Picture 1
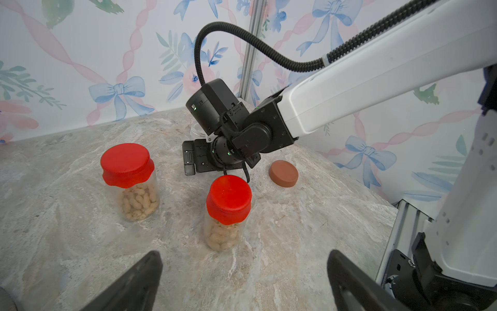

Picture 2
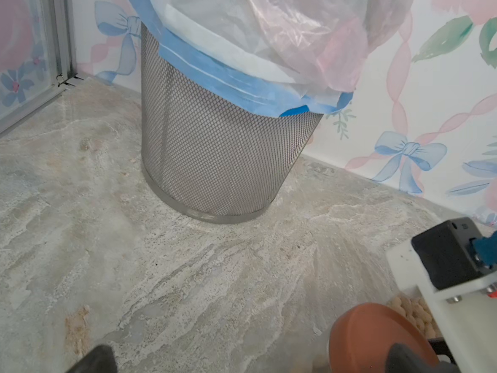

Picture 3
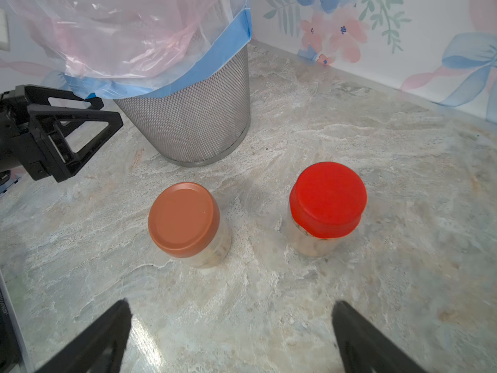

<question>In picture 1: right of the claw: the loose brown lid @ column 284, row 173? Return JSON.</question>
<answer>{"estimate": true}</answer>
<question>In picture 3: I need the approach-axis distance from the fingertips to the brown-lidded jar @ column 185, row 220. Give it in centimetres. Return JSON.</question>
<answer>{"estimate_cm": 14.1}</answer>
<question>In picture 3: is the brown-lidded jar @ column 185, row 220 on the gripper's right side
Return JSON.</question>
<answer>{"estimate": false}</answer>
